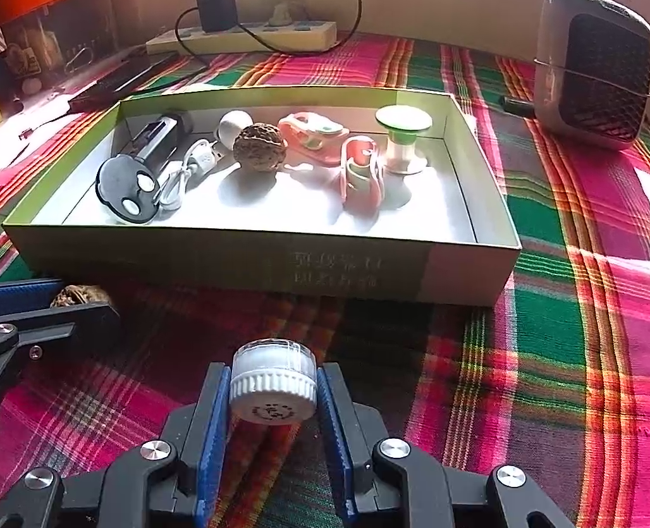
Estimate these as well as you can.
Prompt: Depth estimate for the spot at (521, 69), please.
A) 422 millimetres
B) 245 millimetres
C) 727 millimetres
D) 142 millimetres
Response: A) 422 millimetres

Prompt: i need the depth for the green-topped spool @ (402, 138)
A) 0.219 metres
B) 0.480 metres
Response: A) 0.219 metres

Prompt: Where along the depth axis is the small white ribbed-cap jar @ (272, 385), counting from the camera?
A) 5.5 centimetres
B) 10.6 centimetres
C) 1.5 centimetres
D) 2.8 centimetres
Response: B) 10.6 centimetres

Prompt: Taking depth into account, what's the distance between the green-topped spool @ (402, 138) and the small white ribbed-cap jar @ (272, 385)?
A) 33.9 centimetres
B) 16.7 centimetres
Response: B) 16.7 centimetres

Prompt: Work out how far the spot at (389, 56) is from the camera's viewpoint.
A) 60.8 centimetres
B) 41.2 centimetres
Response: B) 41.2 centimetres

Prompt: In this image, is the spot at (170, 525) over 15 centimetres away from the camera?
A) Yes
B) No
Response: B) No

